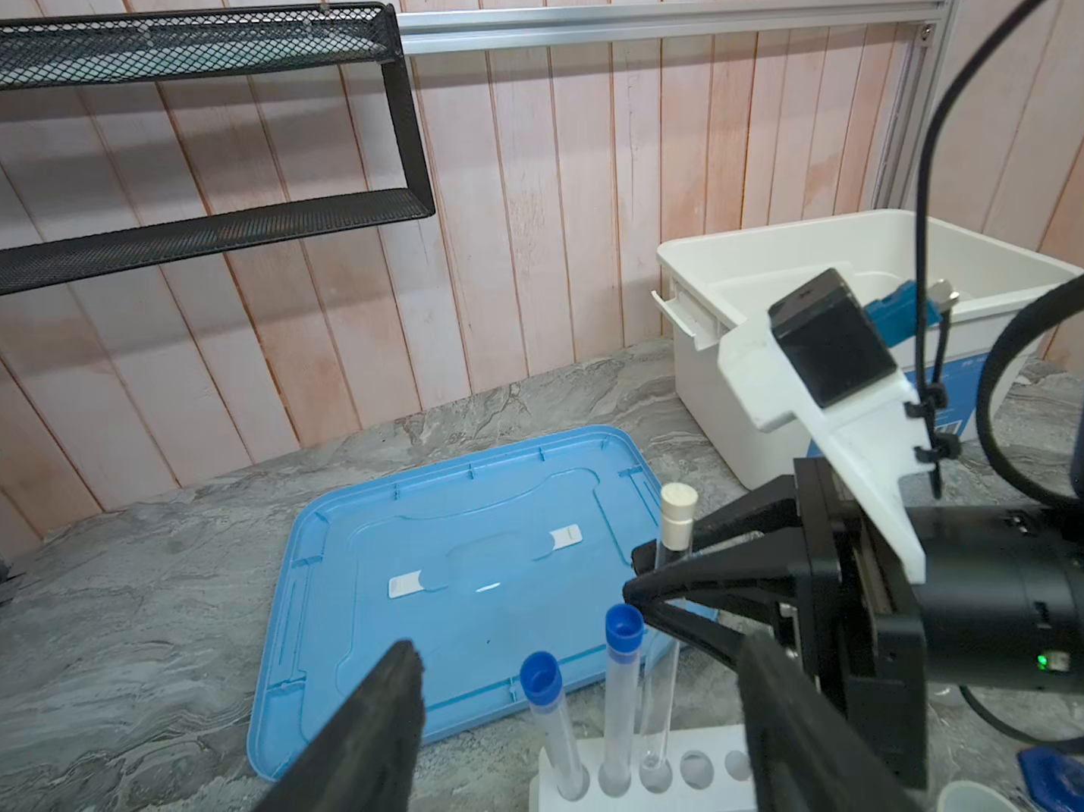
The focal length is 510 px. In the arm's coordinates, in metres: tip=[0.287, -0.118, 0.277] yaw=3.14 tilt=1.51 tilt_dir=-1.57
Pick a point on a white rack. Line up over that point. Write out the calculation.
White rack: pixel (701, 769)
Spot straight below the gripper: below the picture
Error right in the picture ≈ 0.050 m
Error up in the picture ≈ 0.079 m
Picture right, in the arm's axes = (cos(yaw), sin(yaw)) = (cos(3.14), sin(3.14)) = (-1.000, 0.002)
Picture up, in the arm's axes = (-sin(yaw), cos(yaw)) = (-0.002, -1.000)
Move = error right × picture right + error up × picture up = 0.050 × (-1.000, 0.002) + 0.079 × (-0.002, -1.000) = (-0.050, -0.079) m
New position = tip + move = (0.287, -0.118) + (-0.050, -0.079) = (0.237, -0.197) m
Length of the move = √((-0.050)² + (-0.079)²) = 0.093 m
Lined up before moving (within 0.02 m)? 0.093 ≥ 0.02, so no
